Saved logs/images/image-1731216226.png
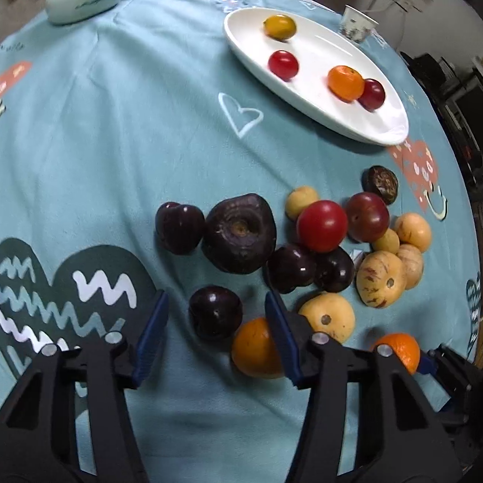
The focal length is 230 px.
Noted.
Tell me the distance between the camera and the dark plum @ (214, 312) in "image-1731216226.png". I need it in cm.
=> 11.7
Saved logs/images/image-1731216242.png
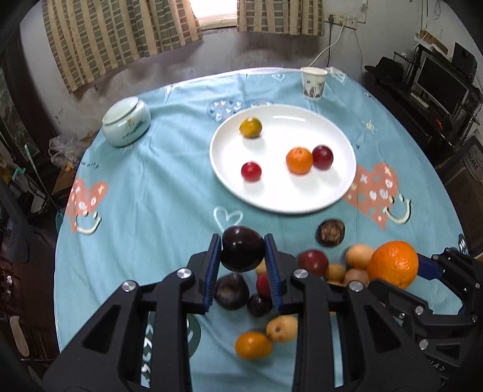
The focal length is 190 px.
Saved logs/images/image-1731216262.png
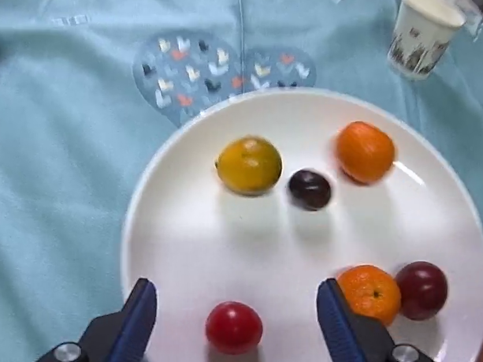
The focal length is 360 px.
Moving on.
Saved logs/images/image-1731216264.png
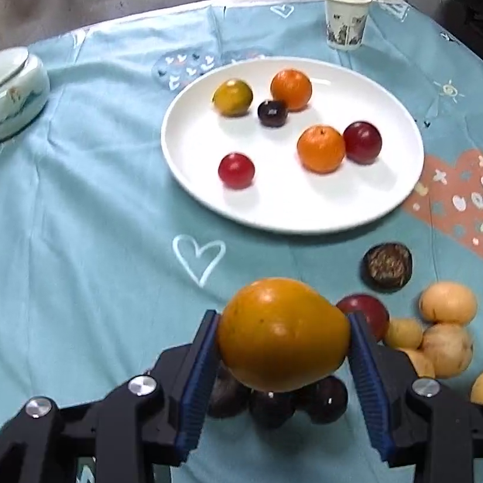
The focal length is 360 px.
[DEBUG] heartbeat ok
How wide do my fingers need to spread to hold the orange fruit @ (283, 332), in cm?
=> 4.1
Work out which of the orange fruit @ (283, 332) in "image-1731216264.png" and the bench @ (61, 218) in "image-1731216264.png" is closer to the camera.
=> orange fruit
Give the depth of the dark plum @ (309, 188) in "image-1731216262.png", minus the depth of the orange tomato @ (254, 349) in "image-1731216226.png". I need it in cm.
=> 12.4
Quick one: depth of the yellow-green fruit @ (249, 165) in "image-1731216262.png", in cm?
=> 22.2
